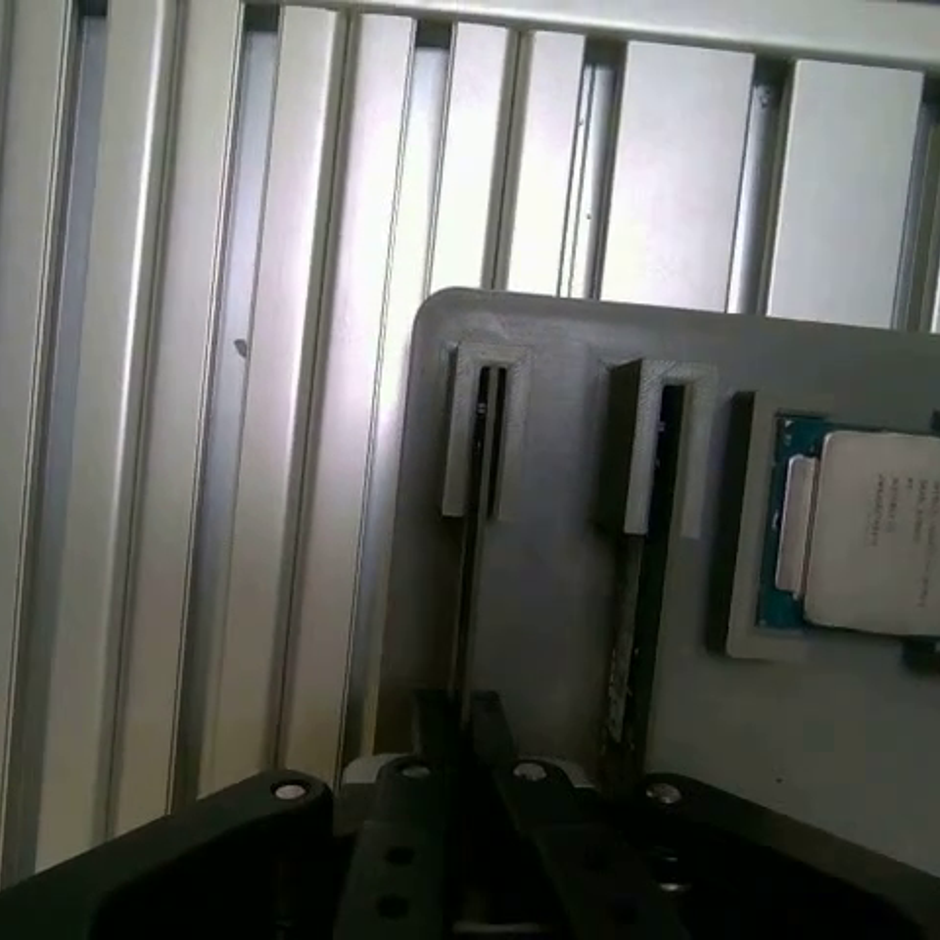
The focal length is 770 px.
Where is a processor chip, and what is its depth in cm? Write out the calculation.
Position in the image: (901, 504)
Opposite edges: (889, 632), (911, 436)
Apparent span = sqrt((911 - 889)^2 + (632 - 436)^2) = 197 px
True span: about 4.2 cm
Depth = focal length * true span / apparent span = 770 * 4.2 / 197 = 16.4 cm
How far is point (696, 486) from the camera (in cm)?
15.4
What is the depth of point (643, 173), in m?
0.178
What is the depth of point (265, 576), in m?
0.181
